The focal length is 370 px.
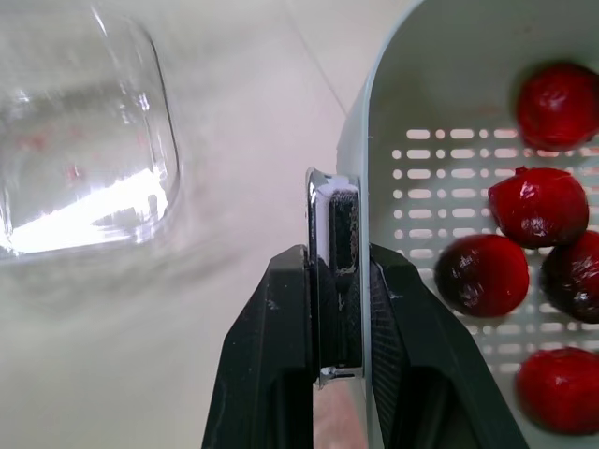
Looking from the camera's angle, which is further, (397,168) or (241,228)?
(241,228)

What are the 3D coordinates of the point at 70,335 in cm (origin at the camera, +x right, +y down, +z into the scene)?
(-15.2, 7.2, 23.9)

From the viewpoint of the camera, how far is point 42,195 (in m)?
0.255

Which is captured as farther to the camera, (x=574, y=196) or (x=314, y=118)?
(x=314, y=118)

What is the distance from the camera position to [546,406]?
0.397 feet

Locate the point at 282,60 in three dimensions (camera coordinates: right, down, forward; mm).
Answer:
(-16, -143, 312)

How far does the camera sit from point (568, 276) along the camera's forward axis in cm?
13.0

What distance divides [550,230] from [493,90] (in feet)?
0.181

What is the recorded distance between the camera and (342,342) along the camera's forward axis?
0.074 meters

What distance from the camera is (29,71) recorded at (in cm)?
26.7

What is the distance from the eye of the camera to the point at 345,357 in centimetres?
7.4

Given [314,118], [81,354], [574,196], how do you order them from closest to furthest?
[574,196], [81,354], [314,118]

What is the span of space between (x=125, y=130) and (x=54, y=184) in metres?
0.063

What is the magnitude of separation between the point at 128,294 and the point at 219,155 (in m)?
0.119

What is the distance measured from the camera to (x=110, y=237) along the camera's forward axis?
10.10 inches

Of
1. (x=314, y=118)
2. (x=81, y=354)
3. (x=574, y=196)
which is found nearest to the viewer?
(x=574, y=196)

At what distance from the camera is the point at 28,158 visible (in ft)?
0.847

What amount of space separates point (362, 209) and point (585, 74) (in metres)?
0.115

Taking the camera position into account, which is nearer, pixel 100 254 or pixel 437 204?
pixel 437 204

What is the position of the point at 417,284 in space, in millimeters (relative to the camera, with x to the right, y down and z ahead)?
(23, 11, 70)

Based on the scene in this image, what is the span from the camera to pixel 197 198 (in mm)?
271

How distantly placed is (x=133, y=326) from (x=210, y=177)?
0.388 ft

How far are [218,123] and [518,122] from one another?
0.698 ft
